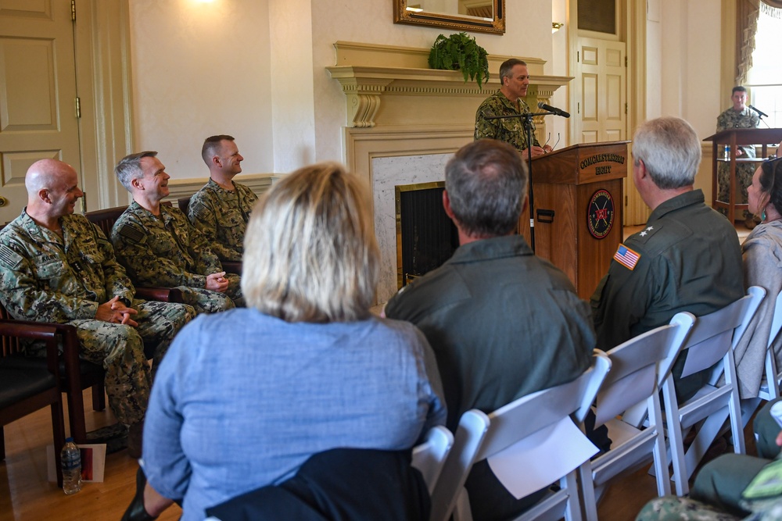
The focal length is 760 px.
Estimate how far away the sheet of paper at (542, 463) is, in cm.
158.1
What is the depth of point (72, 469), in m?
2.60
